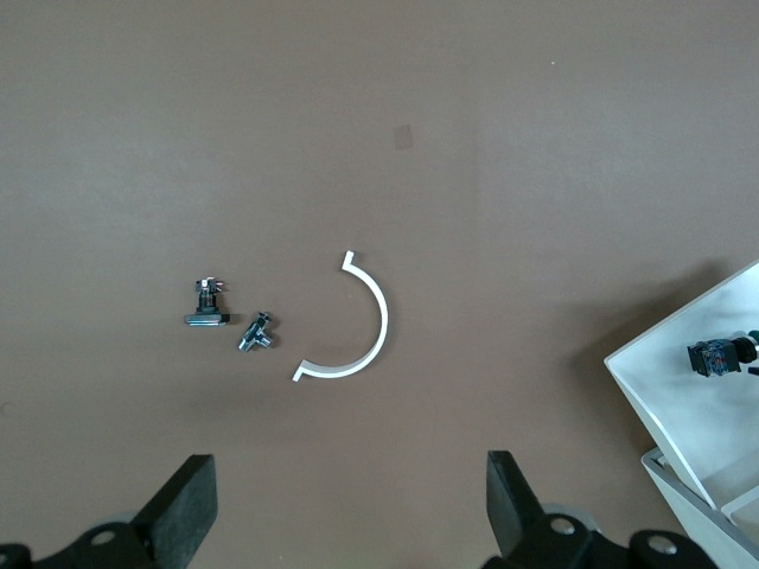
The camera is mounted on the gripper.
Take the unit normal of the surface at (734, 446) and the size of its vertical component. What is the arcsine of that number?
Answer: 78 deg
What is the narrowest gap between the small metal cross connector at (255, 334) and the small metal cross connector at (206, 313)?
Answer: 0.028 m
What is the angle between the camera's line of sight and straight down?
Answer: 7 deg
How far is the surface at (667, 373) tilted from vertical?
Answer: 79 deg
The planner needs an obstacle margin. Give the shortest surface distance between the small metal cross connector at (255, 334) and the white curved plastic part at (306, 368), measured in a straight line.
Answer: 0.049 m
